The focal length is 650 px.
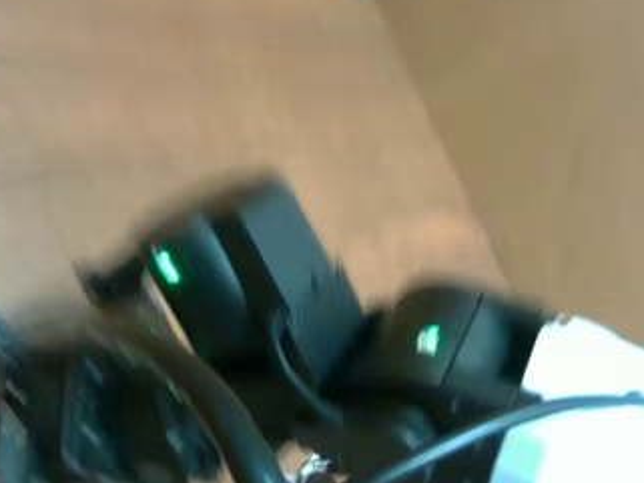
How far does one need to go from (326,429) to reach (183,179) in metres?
0.364

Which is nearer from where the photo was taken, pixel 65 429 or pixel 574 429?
pixel 574 429

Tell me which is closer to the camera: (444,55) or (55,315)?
(55,315)

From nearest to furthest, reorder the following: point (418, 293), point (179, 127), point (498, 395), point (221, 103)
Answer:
1. point (498, 395)
2. point (418, 293)
3. point (179, 127)
4. point (221, 103)

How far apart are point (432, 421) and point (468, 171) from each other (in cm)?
75.2

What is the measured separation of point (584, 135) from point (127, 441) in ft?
2.399

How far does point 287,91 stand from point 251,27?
8.1 cm

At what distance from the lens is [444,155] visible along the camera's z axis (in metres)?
0.949

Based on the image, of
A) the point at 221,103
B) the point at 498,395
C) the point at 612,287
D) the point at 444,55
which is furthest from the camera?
the point at 444,55

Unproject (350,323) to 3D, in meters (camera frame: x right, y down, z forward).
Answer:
(0.012, 0.036, 0.282)

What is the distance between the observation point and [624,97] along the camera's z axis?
2.677 feet

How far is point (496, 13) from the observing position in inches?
35.07

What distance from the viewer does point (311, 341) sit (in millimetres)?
261

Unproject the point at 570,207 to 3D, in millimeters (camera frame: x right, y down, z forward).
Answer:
(327, -44, 872)

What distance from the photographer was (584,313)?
88.2 cm

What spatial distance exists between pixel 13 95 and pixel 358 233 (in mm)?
374

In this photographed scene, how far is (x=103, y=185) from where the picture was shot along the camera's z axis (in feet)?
1.645

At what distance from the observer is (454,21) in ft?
3.043

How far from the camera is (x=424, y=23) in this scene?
95.4 centimetres

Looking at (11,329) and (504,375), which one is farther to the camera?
(11,329)

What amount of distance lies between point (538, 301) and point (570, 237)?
0.330 ft

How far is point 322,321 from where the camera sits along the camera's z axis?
26.8 centimetres

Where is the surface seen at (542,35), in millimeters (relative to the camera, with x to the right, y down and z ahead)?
(284, -266, 862)
